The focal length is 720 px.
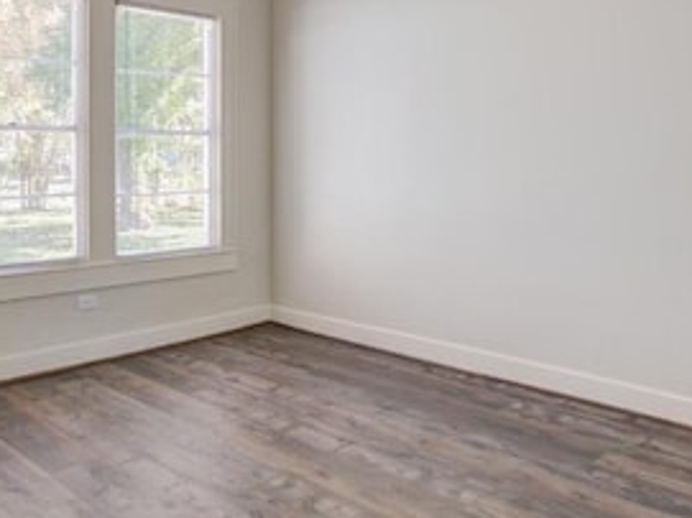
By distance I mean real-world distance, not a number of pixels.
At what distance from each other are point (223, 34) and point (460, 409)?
2.84m

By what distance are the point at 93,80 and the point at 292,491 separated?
2587 mm

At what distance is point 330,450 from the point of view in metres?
3.28

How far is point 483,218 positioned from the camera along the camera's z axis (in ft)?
14.2

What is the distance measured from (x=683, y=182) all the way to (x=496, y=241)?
100cm

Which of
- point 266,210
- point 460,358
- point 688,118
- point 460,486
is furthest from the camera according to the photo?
point 266,210

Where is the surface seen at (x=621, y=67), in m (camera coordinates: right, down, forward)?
(1.35, -0.98, 3.76)

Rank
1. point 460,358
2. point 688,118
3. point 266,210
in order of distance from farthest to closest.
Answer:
point 266,210
point 460,358
point 688,118

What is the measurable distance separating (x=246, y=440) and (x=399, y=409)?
86cm

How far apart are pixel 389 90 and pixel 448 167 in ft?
2.11

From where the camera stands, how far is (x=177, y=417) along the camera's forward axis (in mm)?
3530

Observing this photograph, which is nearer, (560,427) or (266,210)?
(560,427)

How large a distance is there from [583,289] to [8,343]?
309 centimetres

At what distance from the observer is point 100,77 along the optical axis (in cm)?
408

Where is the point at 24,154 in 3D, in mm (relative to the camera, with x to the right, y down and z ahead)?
(-1836, -589, 3841)

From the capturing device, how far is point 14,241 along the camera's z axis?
152 inches

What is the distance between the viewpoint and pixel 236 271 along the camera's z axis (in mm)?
5192

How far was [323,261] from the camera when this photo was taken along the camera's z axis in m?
5.14

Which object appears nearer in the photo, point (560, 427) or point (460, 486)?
point (460, 486)

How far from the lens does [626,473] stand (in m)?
3.26

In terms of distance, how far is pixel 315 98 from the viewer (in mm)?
5004

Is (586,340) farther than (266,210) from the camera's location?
No

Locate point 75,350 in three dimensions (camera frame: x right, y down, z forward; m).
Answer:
(-1.61, 0.54, 4.19)
